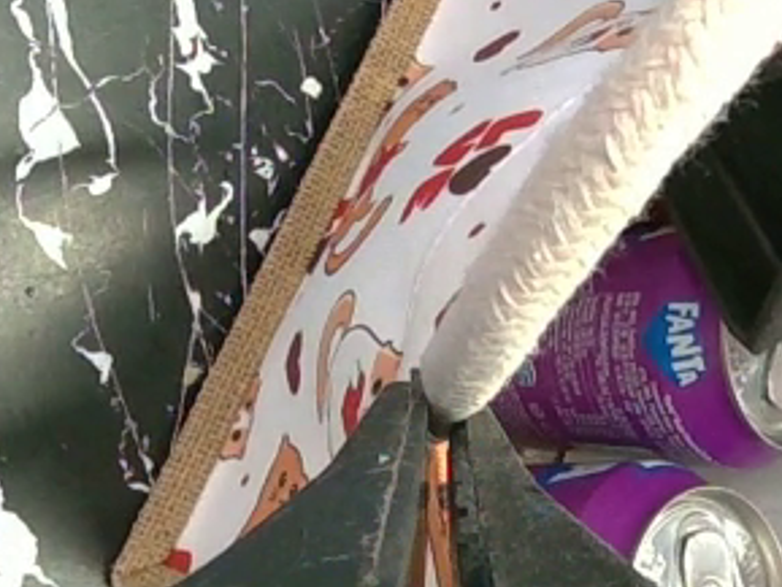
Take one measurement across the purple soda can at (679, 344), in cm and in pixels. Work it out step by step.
True span ≈ 5.0 cm
Opposite edges: (668, 458), (688, 258)
Span in pixels = √((688 - 668)² + (458 - 258)²) = 201 px
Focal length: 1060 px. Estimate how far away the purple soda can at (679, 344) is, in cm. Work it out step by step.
Depth = focal length · true span / span in pixels = 1060 · 5.0 / 201 = 26.4 cm
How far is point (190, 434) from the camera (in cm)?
27.8
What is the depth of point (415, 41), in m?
0.323
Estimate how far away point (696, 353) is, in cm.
24.5
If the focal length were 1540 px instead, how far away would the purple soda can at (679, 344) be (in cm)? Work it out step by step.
Depth = focal length · true span / span in pixels = 1540 · 5.0 / 201 = 38.3 cm
